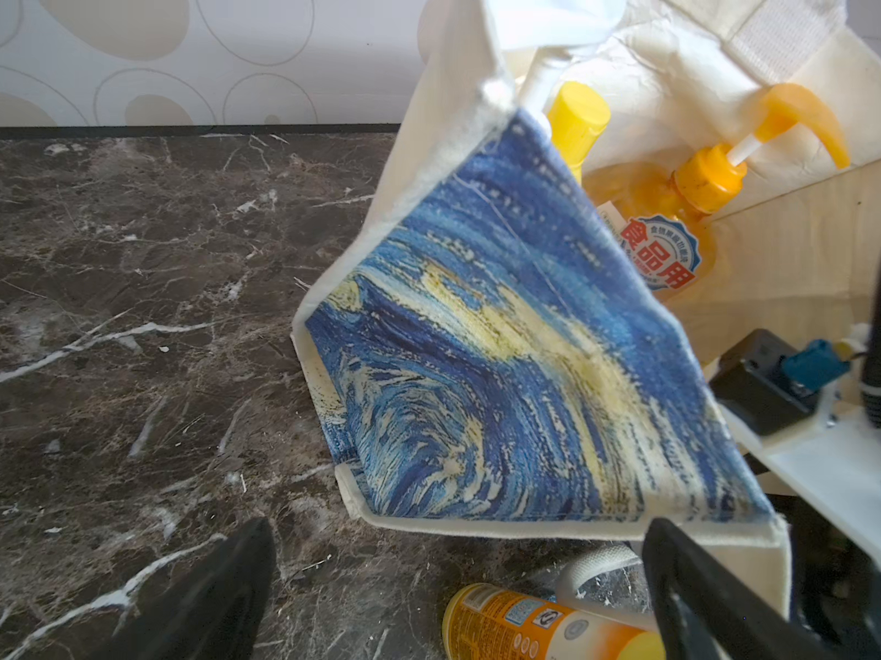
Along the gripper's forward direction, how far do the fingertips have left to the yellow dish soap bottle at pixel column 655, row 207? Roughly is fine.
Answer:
19 centimeters
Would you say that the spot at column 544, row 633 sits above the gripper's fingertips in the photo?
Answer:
no
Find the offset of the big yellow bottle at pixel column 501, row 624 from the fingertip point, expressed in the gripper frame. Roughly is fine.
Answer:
2 centimeters right, then 13 centimeters down, then 5 centimeters forward
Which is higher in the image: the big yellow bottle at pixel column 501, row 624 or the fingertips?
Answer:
the fingertips
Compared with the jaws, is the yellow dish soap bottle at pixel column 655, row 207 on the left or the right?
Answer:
right
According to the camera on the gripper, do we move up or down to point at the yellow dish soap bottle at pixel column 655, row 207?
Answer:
up
